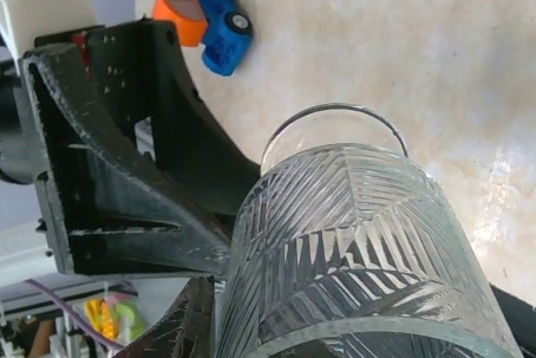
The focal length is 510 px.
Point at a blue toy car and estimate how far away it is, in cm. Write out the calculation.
Pixel: (226, 40)
Edges: (208, 26), (250, 20)
Size in the image = √((250 - 208)² + (26 - 20)²) = 42 px
True size ≈ 4.1 cm
Depth = focal length · true size / size in the image = 510 · 4.1 / 42 = 49.8 cm
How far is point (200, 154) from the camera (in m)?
0.270
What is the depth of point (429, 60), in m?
0.335
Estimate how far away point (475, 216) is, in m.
0.325
